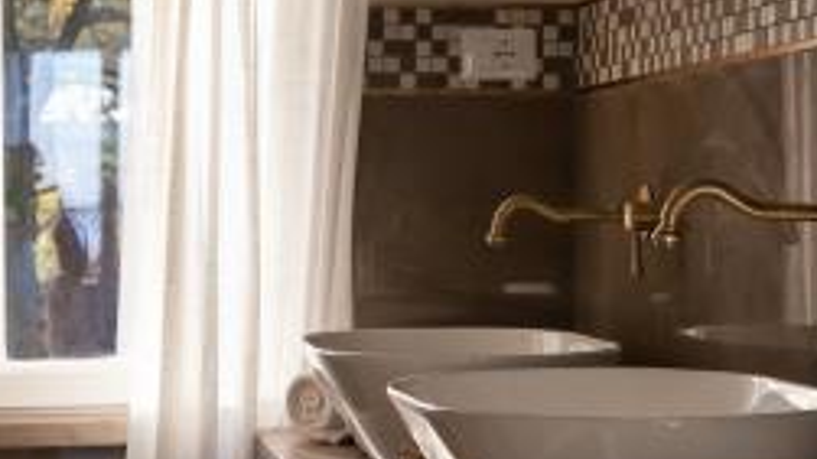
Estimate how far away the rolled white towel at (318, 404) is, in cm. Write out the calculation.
Edge pixels: (299, 374), (339, 444)
Physical size ≈ 11.6 cm
Size in the image = sqrt((339 - 299)^2 + (444 - 374)^2) = 81 px
Focal length ≈ 1880 px
Depth = focal length * physical size / size in the image = 1880 * 11.6 / 81 = 269.2 cm
